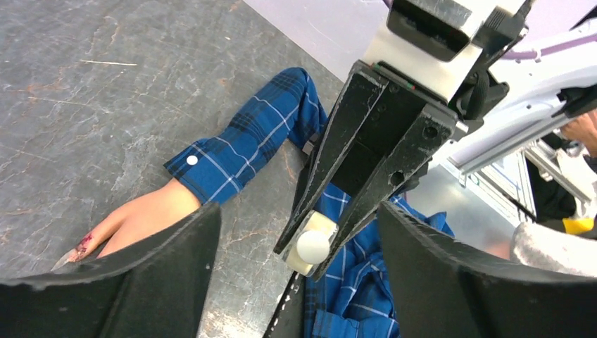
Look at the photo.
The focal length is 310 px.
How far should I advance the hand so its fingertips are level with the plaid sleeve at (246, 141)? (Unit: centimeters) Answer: Around 22.8 cm to go.
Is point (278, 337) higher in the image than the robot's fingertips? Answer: No.
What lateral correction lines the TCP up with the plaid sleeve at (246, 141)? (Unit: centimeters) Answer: About 7.8 cm left, I think.
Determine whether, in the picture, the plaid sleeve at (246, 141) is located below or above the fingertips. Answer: In the picture, the plaid sleeve at (246, 141) is above the fingertips.
